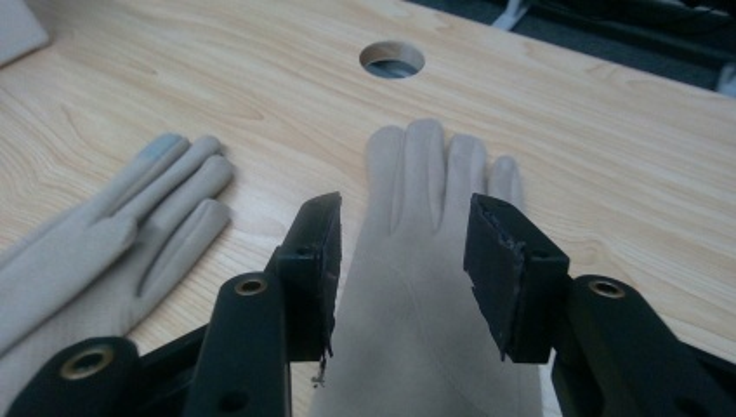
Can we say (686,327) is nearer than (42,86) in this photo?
Yes

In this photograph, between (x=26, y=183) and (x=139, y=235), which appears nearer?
(x=139, y=235)

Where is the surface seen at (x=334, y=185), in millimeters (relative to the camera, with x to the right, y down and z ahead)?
(-18, -14, 215)

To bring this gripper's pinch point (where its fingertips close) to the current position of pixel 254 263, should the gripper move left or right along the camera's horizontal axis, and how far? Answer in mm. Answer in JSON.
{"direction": "left", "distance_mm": 64}

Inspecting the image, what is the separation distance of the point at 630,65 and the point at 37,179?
1629mm

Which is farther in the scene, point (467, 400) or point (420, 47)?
point (420, 47)

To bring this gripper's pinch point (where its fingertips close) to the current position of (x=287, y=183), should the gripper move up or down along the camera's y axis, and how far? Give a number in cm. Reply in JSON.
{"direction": "up", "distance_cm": 2.3}

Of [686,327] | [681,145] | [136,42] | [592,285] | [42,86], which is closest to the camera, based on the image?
[592,285]

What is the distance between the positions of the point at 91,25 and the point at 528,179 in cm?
36.0

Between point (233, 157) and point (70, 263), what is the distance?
9.8 centimetres

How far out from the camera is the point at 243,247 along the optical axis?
0.190m

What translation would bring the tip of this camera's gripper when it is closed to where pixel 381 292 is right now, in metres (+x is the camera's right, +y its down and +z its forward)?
(-0.003, 0.027, 0.049)

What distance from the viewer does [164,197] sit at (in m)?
0.190

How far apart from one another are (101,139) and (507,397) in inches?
10.36

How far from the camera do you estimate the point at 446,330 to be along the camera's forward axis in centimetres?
15.1

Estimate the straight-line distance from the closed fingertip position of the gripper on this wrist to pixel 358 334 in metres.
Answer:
0.061

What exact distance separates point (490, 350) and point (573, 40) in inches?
62.21

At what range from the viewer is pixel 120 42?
0.295 meters

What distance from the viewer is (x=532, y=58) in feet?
0.950

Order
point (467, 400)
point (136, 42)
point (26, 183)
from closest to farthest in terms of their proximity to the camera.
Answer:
point (467, 400)
point (26, 183)
point (136, 42)

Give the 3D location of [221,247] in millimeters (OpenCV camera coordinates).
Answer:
(-73, 19, 190)

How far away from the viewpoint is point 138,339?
16.2cm

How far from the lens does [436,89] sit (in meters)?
0.266

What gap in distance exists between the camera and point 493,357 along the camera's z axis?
0.481ft

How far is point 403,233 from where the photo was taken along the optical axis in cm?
17.4

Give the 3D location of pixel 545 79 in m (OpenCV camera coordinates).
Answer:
(0.131, -0.095, 0.274)

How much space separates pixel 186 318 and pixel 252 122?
13.0 cm
